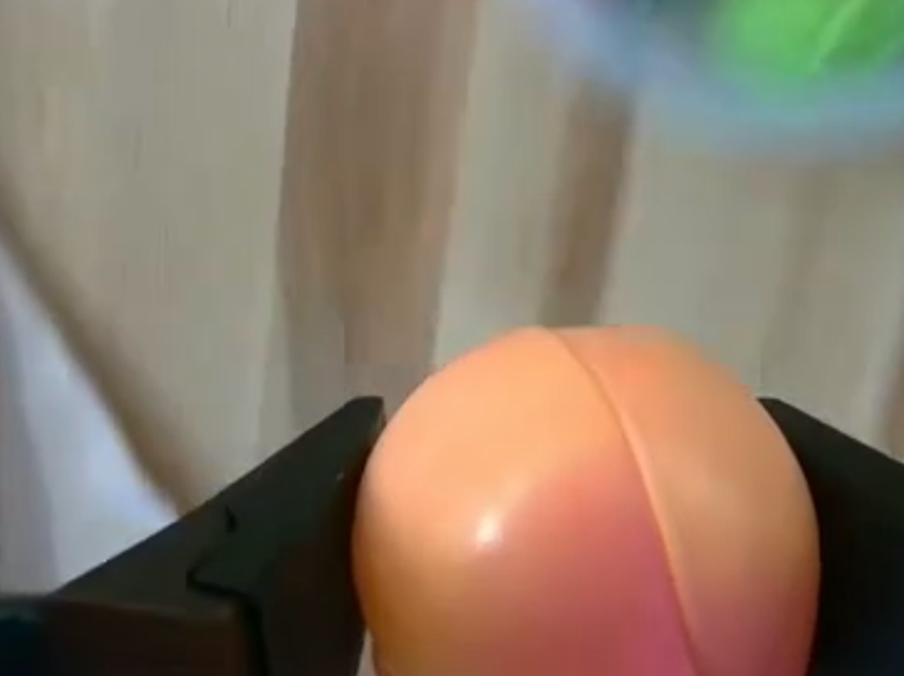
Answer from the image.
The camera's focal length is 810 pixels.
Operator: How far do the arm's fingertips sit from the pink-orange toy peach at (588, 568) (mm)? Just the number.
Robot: 37
